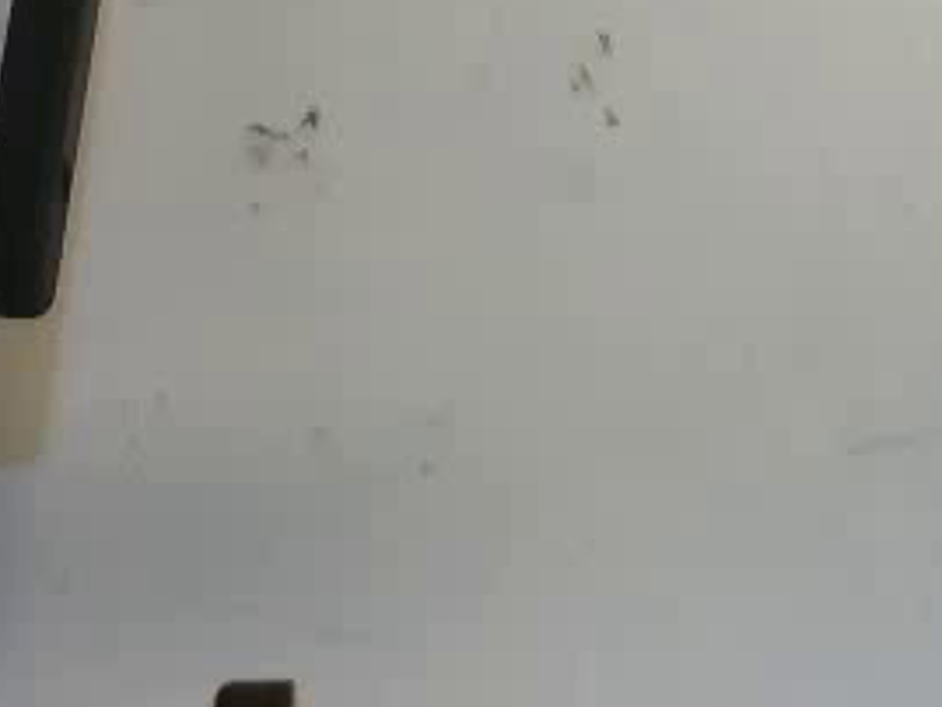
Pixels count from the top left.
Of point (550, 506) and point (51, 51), point (51, 51) is higher.
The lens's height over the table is 16 in.
